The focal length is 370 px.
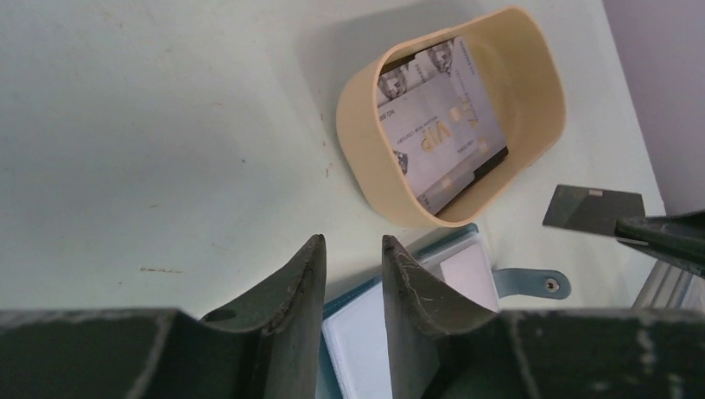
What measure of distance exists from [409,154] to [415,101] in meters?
0.033

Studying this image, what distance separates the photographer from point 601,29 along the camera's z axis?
1.475 ft

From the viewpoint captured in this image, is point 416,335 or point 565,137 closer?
point 416,335

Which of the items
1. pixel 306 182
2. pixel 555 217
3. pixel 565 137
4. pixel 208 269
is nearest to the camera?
pixel 208 269

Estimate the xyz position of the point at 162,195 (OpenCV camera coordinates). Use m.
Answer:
(-0.081, -0.002, 0.159)

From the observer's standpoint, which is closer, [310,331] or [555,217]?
[310,331]

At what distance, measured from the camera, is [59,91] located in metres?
0.143

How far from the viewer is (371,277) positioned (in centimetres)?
21.5

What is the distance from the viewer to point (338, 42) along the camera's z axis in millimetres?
221

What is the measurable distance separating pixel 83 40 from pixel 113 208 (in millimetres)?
69

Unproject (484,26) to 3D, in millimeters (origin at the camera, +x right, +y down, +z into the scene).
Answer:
(97, -127, 269)

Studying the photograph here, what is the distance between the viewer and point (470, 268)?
23.8cm

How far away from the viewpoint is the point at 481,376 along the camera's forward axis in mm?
40

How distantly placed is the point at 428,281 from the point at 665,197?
656 millimetres

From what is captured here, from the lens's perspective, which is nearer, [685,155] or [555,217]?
[555,217]

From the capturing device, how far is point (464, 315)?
7.1 centimetres

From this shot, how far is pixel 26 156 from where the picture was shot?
0.446 ft

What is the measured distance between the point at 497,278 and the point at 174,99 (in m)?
0.239

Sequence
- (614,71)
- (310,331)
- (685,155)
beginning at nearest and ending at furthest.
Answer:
(310,331) < (614,71) < (685,155)

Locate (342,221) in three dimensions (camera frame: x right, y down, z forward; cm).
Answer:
(-0.5, 1.2, 20.9)

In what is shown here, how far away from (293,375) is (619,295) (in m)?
0.449

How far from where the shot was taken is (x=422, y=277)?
3.85 inches

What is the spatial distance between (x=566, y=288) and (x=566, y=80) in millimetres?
244
